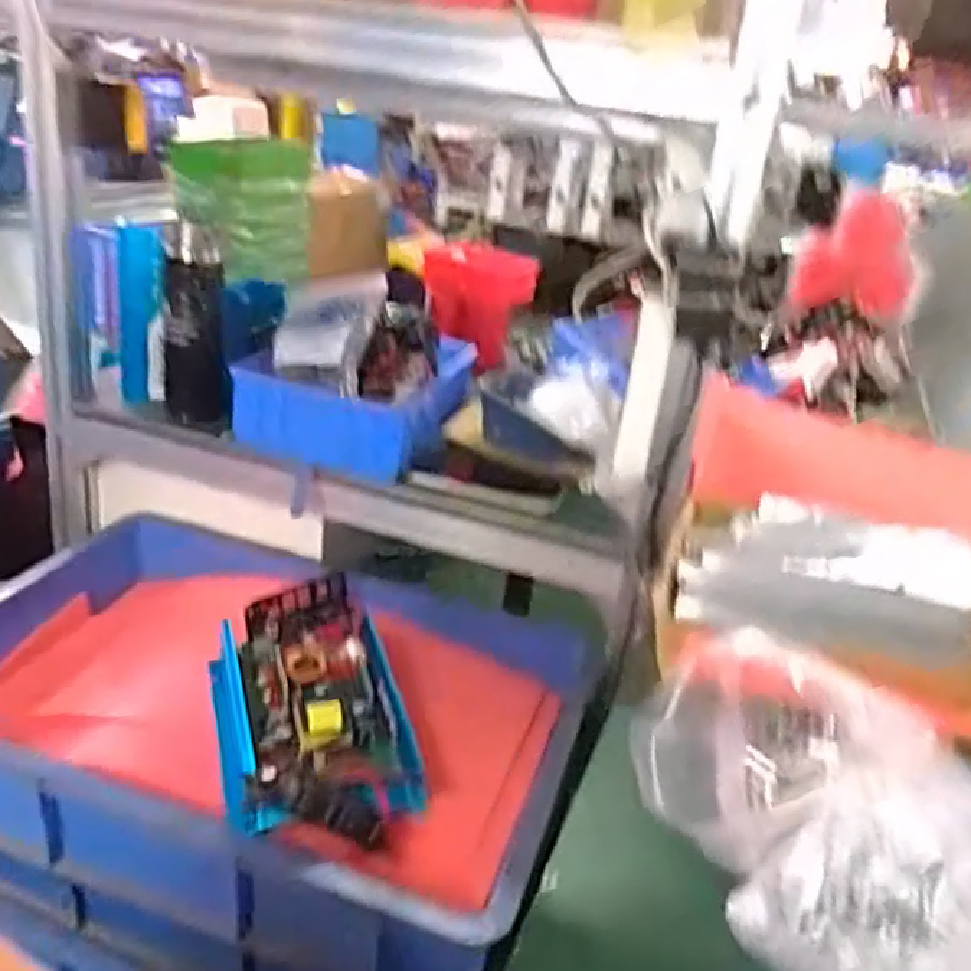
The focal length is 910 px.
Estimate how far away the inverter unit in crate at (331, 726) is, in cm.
88.1
